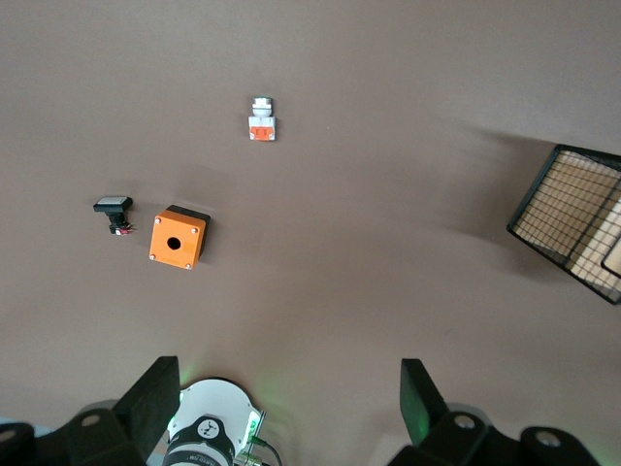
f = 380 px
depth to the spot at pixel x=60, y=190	63.0 centimeters
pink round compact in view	0
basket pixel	x=572, y=223
